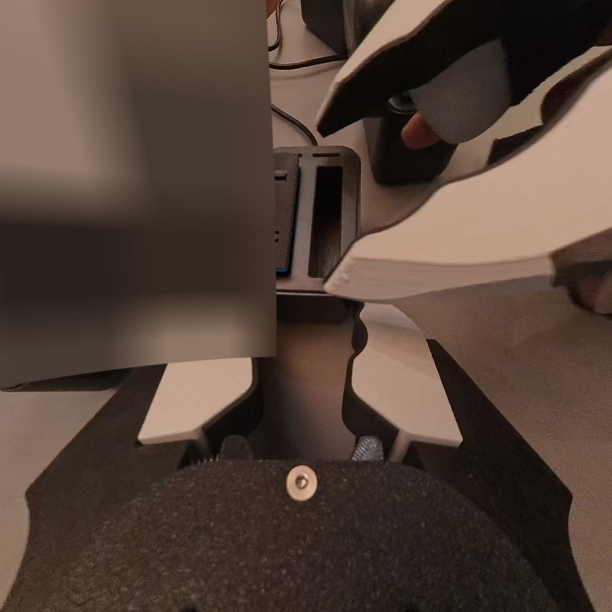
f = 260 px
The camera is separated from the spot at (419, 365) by 0.081 m.
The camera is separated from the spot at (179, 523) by 0.043 m.
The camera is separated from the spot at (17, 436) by 0.140 m.
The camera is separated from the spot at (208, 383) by 0.073 m.
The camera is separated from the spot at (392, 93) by 0.089 m.
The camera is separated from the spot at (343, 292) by 0.080 m.
